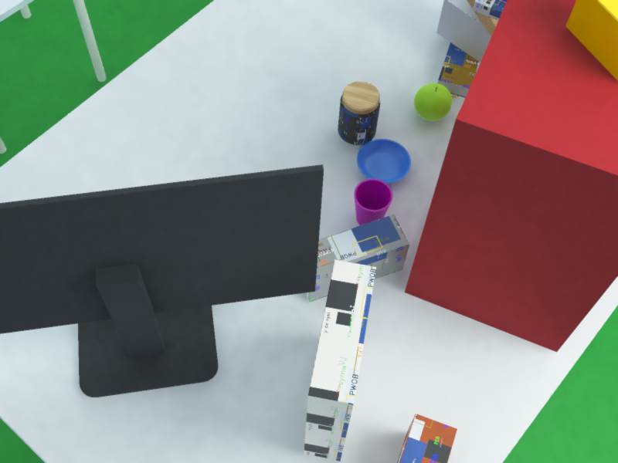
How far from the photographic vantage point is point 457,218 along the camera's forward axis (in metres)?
1.135

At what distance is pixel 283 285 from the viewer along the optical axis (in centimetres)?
122.3

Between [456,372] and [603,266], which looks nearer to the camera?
[603,266]

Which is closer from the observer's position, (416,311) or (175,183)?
(175,183)

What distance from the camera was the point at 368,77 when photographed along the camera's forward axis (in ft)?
5.300

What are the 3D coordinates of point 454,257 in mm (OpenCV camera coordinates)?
(219, 39, 1223)

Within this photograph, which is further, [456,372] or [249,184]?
[456,372]

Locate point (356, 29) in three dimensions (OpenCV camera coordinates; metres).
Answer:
(0.098, -0.417, 1.677)

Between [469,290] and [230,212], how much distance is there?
1.513 ft

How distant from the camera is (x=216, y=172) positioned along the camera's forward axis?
4.908 ft

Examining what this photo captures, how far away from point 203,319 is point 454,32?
2.470 feet

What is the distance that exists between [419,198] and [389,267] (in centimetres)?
17.0

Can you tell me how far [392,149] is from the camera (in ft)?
4.985

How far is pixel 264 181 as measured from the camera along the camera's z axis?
0.965 metres

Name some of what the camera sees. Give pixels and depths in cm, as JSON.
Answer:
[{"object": "box", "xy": [361, 248], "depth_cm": 132.1}, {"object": "jar", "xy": [358, 113], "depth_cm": 144.7}]

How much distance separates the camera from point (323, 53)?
1.643 meters

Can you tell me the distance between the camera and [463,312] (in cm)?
135.7

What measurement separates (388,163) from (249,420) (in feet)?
1.779
